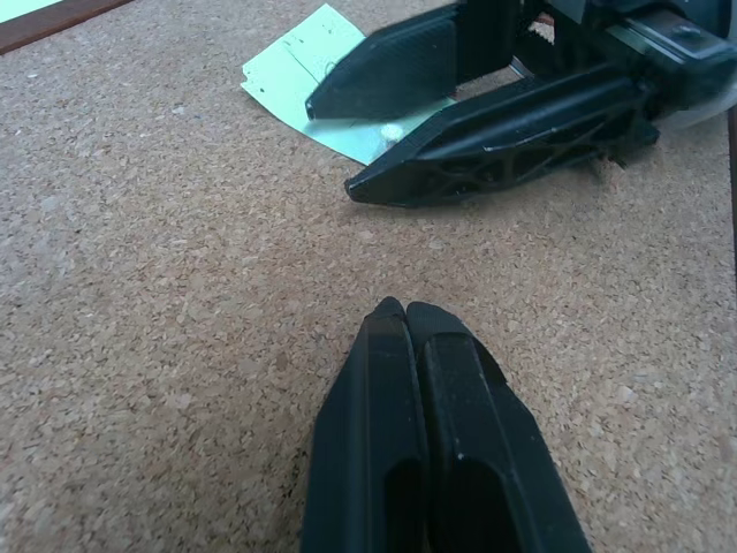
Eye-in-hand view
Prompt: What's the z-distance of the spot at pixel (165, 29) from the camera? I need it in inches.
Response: 7.5 inches or so.

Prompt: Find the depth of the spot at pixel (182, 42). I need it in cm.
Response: Somewhere near 18.4 centimeters.

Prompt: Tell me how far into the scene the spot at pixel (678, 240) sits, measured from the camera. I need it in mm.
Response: Close to 132 millimeters.

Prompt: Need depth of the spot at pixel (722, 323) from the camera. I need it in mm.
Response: 114 millimeters from the camera.

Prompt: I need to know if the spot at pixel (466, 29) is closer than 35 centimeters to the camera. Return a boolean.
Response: True

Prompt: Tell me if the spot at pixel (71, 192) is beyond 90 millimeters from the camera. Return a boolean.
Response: True

